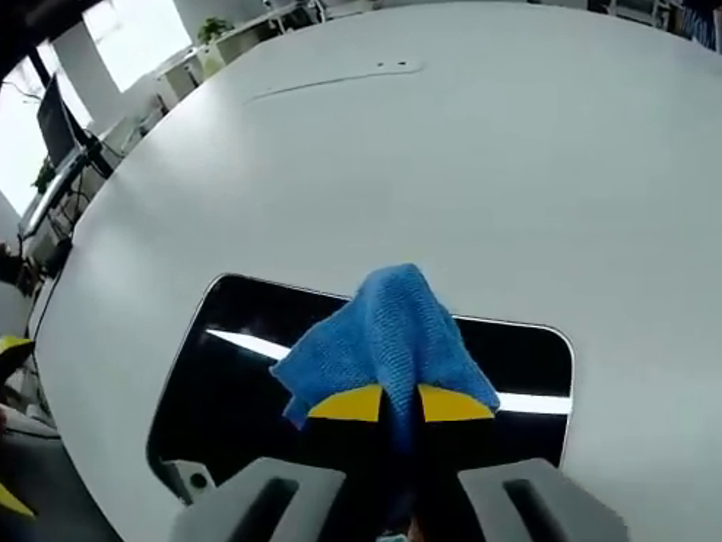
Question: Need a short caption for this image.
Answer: A robot gripper holds a cloth over a shiny flat panel on a table.

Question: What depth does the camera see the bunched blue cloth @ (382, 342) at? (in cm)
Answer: 11.3

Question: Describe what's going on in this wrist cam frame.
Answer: A two-jaw gripper is pinching a bunched cloth over a dark, glossy rectangular panel with rounded corners on a pale tabletop. Bright windows, a monitor and a potted plant are visible in the background on the left.

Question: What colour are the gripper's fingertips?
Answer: The fingertips are yellow and black.

